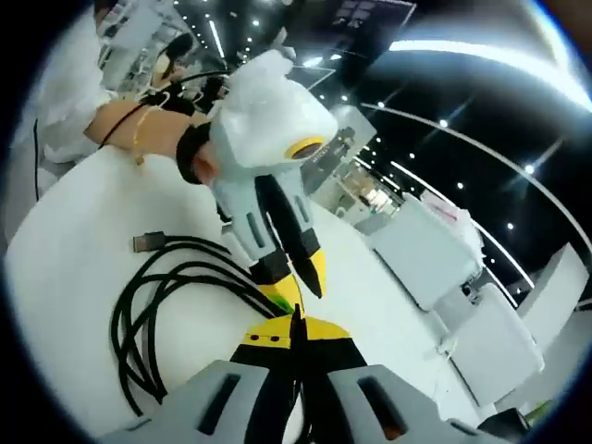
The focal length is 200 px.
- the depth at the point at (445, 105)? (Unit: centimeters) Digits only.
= 207.2
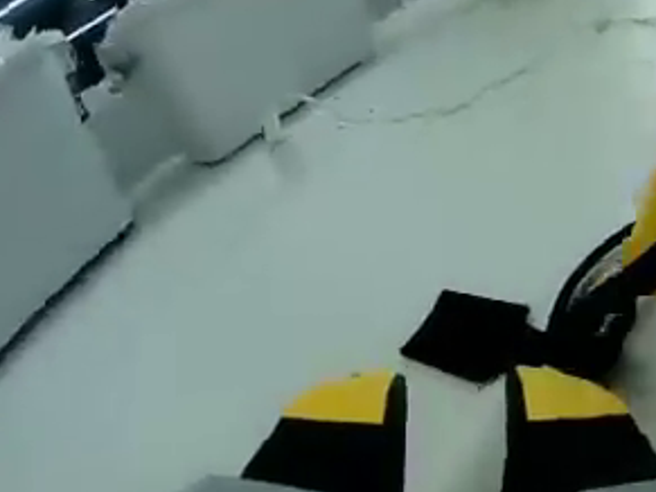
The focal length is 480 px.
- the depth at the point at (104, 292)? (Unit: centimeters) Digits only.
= 49.0
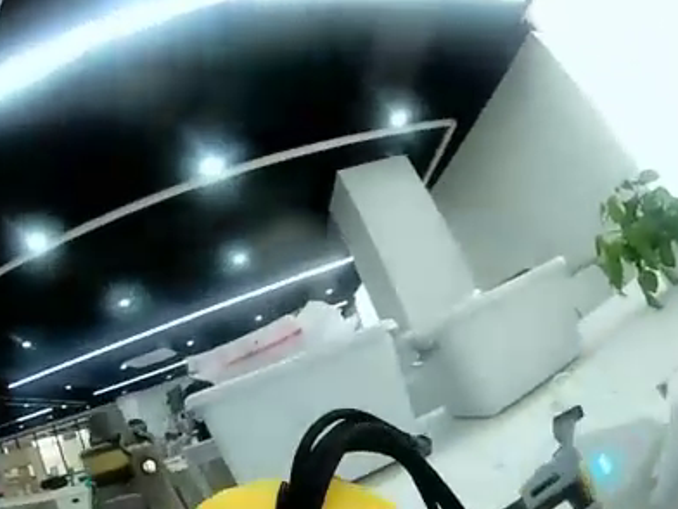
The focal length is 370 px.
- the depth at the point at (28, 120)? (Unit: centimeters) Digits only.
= 161.5
